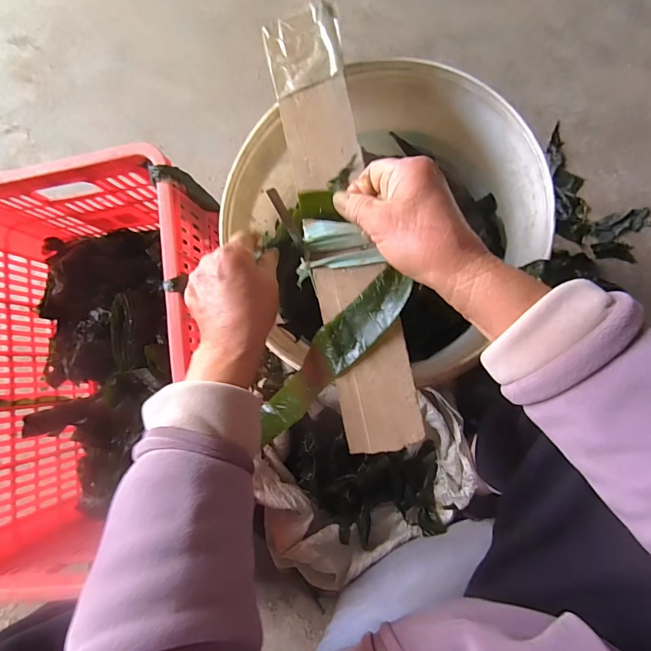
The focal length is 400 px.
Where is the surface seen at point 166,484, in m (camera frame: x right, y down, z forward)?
(-0.096, 0.097, 0.248)

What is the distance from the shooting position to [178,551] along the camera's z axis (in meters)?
0.232

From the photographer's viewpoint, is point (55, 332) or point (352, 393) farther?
point (55, 332)

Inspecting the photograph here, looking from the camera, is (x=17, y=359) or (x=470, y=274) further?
(x=17, y=359)

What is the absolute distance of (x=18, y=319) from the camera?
651mm

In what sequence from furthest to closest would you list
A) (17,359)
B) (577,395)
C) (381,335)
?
1. (17,359)
2. (381,335)
3. (577,395)

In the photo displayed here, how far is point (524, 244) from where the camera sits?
401mm

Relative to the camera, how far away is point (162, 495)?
24.5cm

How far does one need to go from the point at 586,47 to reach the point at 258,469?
91.1 cm

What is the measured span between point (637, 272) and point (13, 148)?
1.252m

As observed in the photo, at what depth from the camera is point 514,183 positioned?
41.0cm

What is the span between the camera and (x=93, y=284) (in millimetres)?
681

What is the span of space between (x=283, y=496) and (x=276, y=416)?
8.81 inches

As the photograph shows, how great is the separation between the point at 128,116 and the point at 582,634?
40.40 inches

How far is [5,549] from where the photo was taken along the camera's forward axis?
0.579m

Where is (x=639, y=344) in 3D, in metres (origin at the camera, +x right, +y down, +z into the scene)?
(0.164, 0.010, 0.207)

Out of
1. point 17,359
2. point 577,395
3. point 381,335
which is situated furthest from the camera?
point 17,359

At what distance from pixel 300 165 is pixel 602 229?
60.2 centimetres

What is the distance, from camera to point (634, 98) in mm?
690

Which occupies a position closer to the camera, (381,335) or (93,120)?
(381,335)

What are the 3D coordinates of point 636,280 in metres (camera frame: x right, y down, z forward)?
(0.527, -0.076, 0.672)

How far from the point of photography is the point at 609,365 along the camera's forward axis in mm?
207

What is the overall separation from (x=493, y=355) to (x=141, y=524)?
23.2cm
